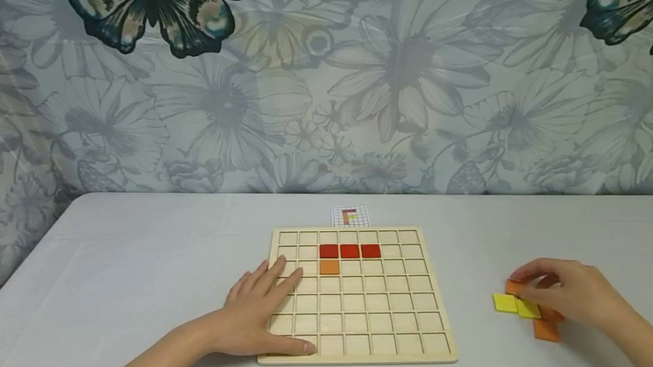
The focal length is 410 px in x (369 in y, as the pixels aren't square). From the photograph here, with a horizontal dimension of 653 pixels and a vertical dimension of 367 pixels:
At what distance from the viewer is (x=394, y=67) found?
1.732 feet

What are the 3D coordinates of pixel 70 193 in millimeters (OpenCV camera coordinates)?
(-443, 18, 710)

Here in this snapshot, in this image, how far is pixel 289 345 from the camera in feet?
1.486

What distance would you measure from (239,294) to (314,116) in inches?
11.67

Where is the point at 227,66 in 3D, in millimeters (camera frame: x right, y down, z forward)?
(-136, -179, 558)

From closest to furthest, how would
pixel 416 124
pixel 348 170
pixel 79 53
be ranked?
1. pixel 79 53
2. pixel 416 124
3. pixel 348 170

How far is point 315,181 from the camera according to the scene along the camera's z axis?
0.700 meters

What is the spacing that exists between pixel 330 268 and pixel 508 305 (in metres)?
0.226

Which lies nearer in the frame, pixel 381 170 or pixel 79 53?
pixel 79 53

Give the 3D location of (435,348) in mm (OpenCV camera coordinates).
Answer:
(122, 205, 463)

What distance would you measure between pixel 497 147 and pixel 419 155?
0.117m

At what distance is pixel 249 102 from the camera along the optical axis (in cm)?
59.6

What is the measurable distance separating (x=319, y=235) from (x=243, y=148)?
196 mm

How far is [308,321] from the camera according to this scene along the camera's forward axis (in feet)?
1.627

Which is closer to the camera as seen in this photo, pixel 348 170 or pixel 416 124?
pixel 416 124

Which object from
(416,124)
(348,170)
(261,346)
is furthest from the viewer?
(348,170)

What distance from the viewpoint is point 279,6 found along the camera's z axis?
0.495 meters

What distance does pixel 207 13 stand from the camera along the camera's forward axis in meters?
0.506

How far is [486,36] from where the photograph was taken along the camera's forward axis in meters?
0.506

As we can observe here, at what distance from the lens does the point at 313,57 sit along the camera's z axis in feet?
1.784

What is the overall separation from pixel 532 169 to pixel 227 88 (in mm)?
494

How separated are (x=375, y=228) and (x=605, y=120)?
0.378 metres
